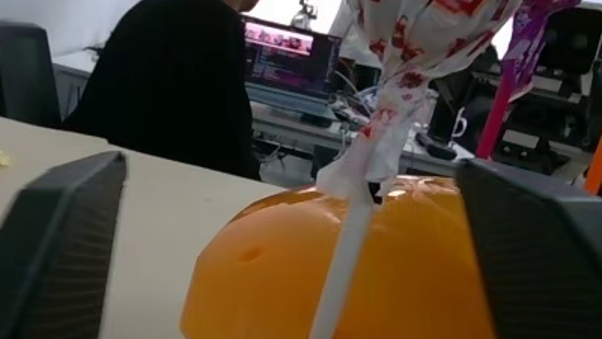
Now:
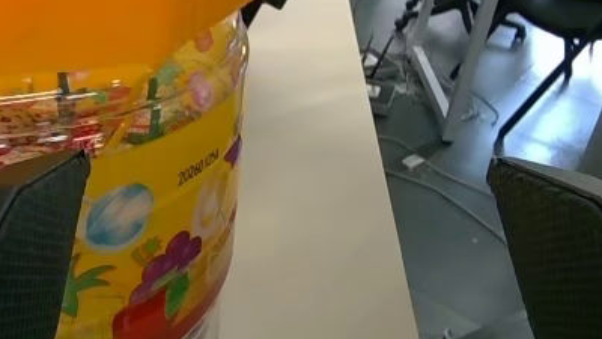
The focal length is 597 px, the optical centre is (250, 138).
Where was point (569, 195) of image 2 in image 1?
on the gripper
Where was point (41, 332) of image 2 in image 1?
on the gripper
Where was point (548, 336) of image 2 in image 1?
on the gripper
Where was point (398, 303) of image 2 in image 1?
out of view
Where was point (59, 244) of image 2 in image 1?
on the gripper
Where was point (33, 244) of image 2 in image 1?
on the gripper
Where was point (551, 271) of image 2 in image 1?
on the gripper
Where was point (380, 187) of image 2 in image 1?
out of view
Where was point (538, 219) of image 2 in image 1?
on the gripper
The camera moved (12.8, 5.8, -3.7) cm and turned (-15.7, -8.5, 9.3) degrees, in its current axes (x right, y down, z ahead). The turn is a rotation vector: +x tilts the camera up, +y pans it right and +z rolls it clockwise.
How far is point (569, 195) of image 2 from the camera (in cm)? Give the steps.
Match in image 1: it moves with the camera, so can't triangulate
Depth ≈ 7.9 cm
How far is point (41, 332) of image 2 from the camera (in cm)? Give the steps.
Match in image 1: it moves with the camera, so can't triangulate
Depth ≈ 7.8 cm
